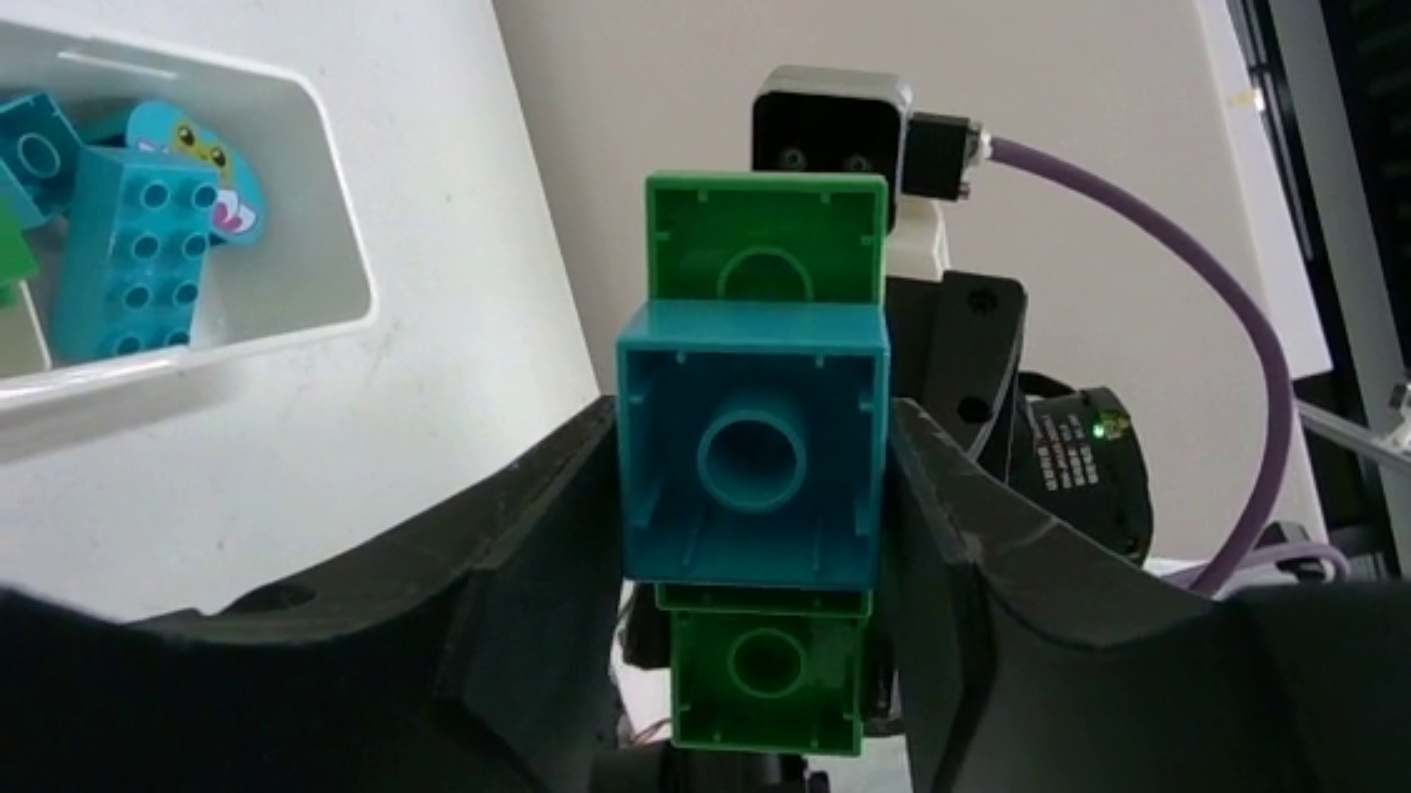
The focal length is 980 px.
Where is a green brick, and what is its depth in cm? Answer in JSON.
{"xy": [769, 238], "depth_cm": 13.7}
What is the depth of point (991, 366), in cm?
22.5
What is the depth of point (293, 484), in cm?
38.8
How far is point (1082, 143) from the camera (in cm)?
77.9
